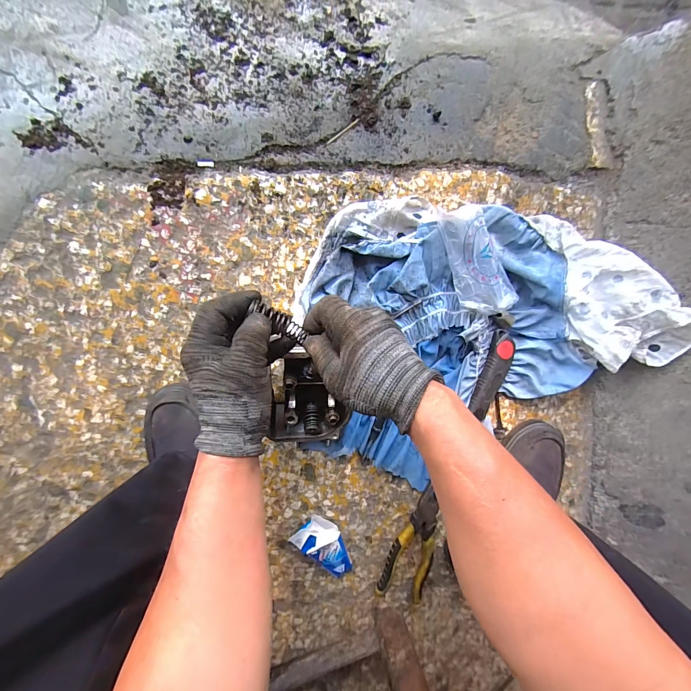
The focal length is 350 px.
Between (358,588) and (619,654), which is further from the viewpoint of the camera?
(358,588)

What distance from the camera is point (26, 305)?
17.80 inches

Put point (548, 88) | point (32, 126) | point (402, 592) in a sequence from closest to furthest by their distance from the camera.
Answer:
1. point (32, 126)
2. point (548, 88)
3. point (402, 592)

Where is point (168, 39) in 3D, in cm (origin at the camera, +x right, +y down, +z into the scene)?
(-23.5, -40.5, 46.0)

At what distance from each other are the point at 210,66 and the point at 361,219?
282 mm

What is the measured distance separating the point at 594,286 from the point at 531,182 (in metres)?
0.171

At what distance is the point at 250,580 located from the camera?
247mm

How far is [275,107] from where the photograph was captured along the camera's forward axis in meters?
0.459

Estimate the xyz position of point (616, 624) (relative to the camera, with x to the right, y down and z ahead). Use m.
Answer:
(0.156, 0.161, 0.201)

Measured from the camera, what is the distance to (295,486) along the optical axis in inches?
20.26

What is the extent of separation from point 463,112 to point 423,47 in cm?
11.0

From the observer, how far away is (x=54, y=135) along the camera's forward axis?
43.8 cm

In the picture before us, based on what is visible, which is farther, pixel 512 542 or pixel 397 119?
pixel 397 119

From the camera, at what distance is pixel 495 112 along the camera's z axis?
0.484 m

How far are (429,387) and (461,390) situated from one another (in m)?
0.249

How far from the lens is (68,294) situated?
0.456 m

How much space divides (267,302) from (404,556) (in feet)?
1.447

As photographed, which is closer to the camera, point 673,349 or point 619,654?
point 619,654

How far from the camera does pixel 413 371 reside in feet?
0.877

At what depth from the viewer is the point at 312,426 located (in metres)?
0.447

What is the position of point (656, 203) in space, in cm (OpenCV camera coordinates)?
(41.7, -19.0, 46.7)

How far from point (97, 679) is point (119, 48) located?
656 mm

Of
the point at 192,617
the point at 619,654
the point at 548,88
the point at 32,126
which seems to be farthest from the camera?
the point at 548,88
